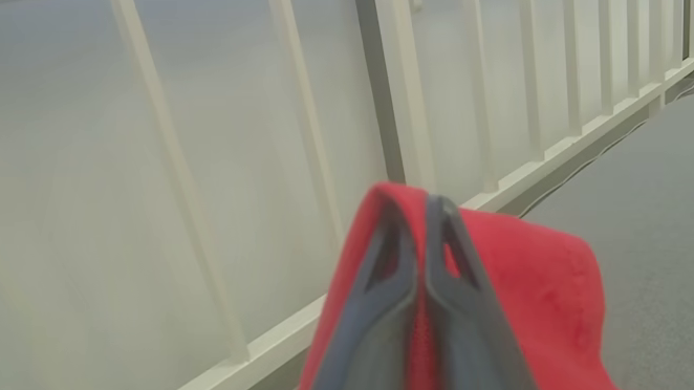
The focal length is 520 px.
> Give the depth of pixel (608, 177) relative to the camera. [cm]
About 78.5 cm.
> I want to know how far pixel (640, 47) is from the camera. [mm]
Looks like 1357 mm.
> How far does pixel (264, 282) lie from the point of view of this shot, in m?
1.070 m.
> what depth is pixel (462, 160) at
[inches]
The depth is 47.0 in.
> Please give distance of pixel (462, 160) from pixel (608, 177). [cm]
Straight line: 43.8 cm.
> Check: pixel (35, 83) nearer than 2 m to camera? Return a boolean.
true
